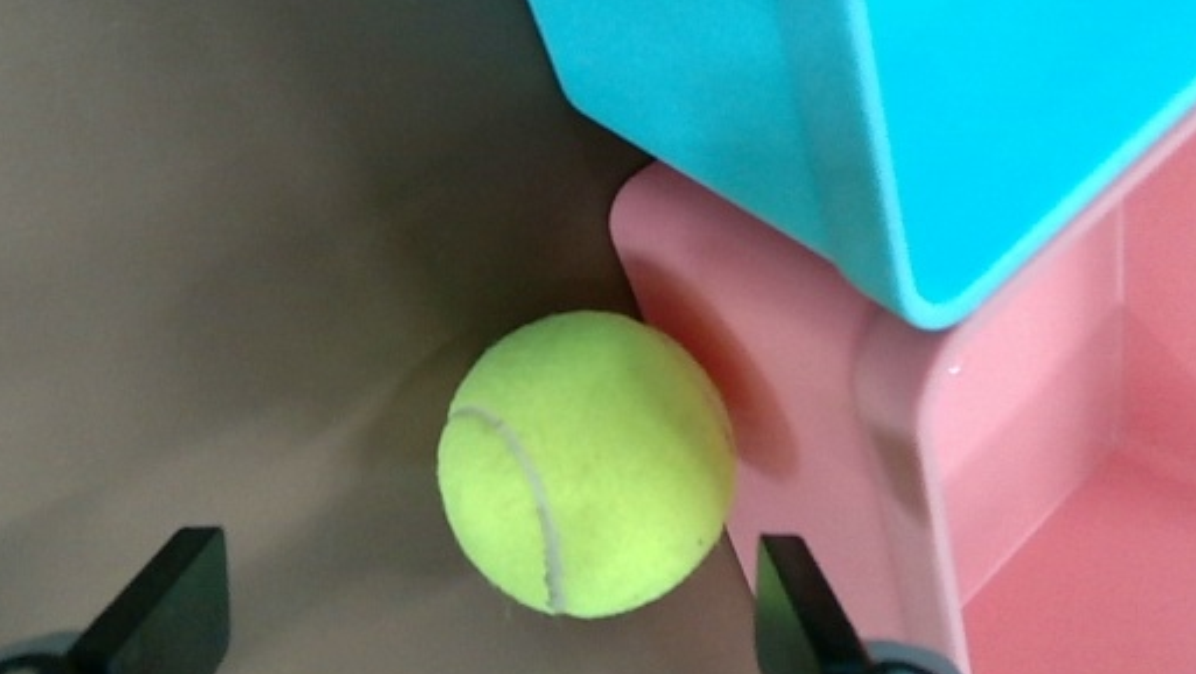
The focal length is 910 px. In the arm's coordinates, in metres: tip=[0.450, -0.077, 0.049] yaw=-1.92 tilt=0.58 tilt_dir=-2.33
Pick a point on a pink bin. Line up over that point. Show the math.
Pink bin: at (1043, 490)
Spot straight below the gripper: (385, 416)
Offset right in the image ≈ 0.320 m
Offset up in the image ≈ -0.151 m
Image right, in the arm's axes = (cos(yaw), sin(yaw)) = (cos(-1.92), sin(-1.92)) = (-0.342, -0.940)
Image up, in the arm's axes = (-sin(yaw), cos(yaw)) = (0.940, -0.342)
Move = offset right · image right + offset up · image up = 0.320 · (-0.342, -0.940) + (-0.151) · (0.940, -0.342) = (-0.251, -0.249) m
Target = tip + move = (0.450, -0.077) + (-0.251, -0.249) = (0.199, -0.326) m
Distance to move = √((-0.251)² + (-0.249)²) = 0.354 m
Lined up to begin with (within 0.02 m)? 0.354 ≥ 0.02, so no
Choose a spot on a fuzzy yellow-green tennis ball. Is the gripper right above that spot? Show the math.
Fuzzy yellow-green tennis ball: at (586, 448)
Spot straight below the gripper: (385, 416)
Offset right in the image ≈ 0.024 m
Offset up in the image ≈ 0.010 m (as if seen from straight overhead; perspective puts the point's pixel below the landing spot)
Image right, in the arm's axes = (cos(yaw), sin(yaw)) = (cos(-1.92), sin(-1.92)) = (-0.342, -0.940)
Image up, in the arm's axes = (-sin(yaw), cos(yaw)) = (0.940, -0.342)
Move = offset right · image right + offset up · image up = 0.024 · (-0.342, -0.940) + 0.010 · (0.940, -0.342) = (0.001, -0.026) m
Target = tip + move = (0.450, -0.077) + (0.001, -0.026) = (0.451, -0.103) m
Distance to move = √(0.001² + (-0.026)²) = 0.026 m
Lined up (within 0.02 m)? 0.026 ≥ 0.02, so no
